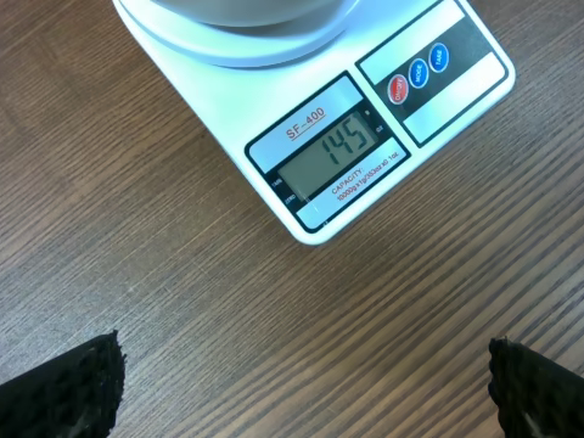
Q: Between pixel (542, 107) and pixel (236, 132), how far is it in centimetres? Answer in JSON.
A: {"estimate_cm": 18}
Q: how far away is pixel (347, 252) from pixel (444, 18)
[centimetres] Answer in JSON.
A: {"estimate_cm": 13}
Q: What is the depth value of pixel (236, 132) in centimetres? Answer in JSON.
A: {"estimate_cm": 20}
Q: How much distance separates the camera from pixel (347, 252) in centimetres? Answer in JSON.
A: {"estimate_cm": 21}
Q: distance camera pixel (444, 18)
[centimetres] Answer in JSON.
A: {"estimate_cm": 20}
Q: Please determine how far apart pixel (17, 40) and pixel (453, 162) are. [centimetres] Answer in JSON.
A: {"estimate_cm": 25}
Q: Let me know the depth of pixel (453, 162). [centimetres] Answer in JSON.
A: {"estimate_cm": 22}
